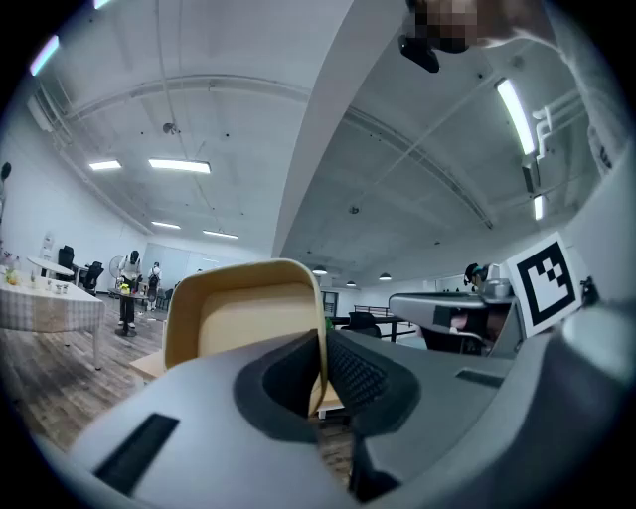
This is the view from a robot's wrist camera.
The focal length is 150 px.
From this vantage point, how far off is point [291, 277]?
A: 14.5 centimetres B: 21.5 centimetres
A
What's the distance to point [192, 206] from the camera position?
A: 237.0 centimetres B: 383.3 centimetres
B
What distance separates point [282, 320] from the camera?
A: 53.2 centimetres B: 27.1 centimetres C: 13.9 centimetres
C
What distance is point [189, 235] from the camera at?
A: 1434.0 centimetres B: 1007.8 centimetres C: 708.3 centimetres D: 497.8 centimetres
D
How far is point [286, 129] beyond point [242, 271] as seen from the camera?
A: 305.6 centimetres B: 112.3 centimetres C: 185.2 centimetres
C
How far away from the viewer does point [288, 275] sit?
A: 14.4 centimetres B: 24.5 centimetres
A
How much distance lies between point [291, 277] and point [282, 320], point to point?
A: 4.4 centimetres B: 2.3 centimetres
A
